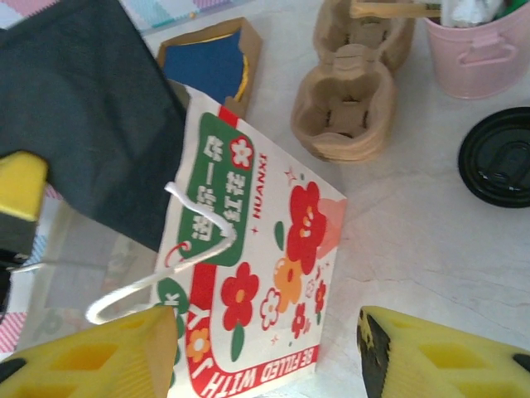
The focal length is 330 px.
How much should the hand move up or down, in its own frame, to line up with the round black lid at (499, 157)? 2.8 centimetres down
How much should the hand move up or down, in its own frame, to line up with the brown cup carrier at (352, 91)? 1.9 centimetres up
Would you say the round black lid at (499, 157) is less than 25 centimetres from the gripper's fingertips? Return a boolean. false
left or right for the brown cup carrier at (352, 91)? right
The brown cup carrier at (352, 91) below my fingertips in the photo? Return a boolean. false
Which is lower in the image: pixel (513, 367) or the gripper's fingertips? pixel (513, 367)
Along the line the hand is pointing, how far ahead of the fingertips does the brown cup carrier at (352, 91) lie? 32.9 centimetres
